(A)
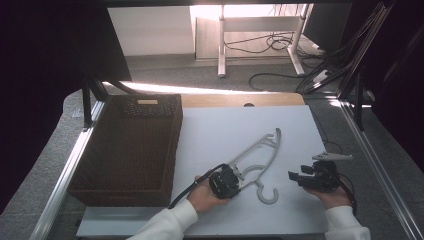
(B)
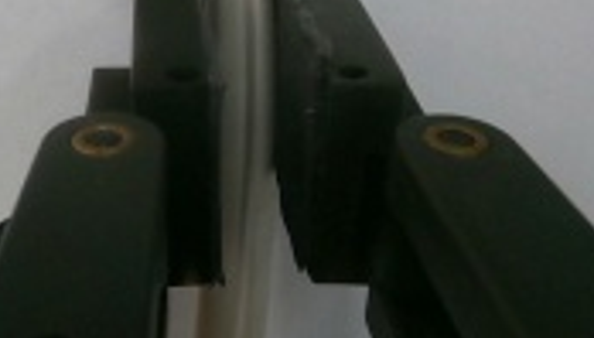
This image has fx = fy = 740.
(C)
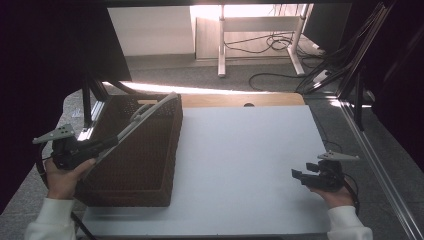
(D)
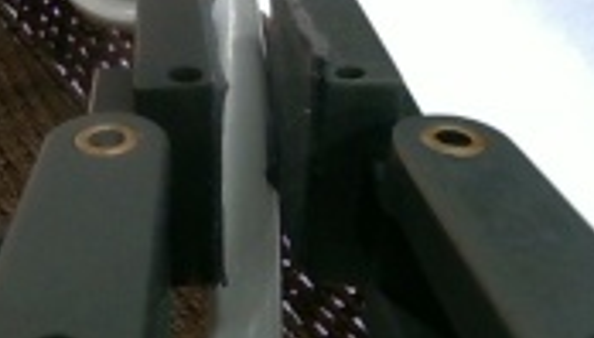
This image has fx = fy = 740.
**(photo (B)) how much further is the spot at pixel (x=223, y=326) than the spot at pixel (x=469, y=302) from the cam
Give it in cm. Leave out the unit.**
3.9

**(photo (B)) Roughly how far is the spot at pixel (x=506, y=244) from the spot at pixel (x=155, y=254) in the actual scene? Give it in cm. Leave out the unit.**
3.1

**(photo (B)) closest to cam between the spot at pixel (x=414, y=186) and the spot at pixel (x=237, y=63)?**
spot at pixel (x=414, y=186)

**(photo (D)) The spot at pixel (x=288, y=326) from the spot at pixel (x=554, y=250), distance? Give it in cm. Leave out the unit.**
26.3

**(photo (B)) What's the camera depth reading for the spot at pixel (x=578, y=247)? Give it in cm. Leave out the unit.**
6.9

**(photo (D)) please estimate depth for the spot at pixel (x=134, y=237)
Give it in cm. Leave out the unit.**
6.5

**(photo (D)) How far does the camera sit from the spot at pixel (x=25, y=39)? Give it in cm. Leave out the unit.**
37.5

